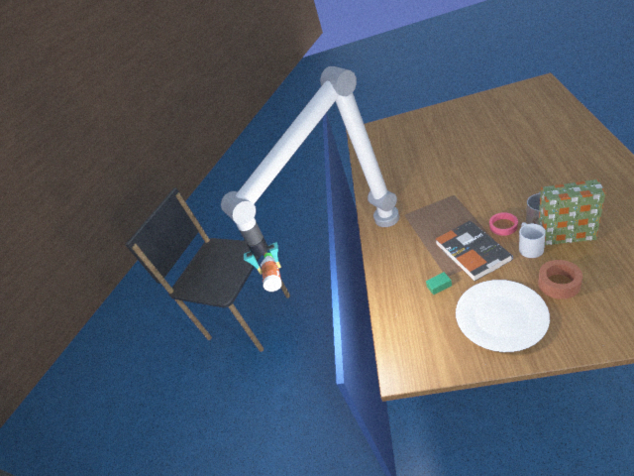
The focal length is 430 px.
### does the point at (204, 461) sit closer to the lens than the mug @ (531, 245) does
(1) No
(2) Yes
(1)

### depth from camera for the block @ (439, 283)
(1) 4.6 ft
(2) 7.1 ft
(1)

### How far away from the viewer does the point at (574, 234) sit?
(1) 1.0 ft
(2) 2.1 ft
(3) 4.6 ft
(3)

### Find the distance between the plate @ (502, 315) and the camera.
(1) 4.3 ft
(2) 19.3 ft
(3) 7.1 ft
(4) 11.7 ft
(1)

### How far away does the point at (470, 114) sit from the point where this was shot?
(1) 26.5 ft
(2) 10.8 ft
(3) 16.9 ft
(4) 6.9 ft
(4)

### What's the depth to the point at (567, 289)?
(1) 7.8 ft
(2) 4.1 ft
(2)

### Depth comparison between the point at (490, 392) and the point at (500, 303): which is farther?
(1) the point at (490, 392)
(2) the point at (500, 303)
(1)

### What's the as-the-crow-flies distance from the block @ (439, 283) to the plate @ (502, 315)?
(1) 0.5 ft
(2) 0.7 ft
(2)

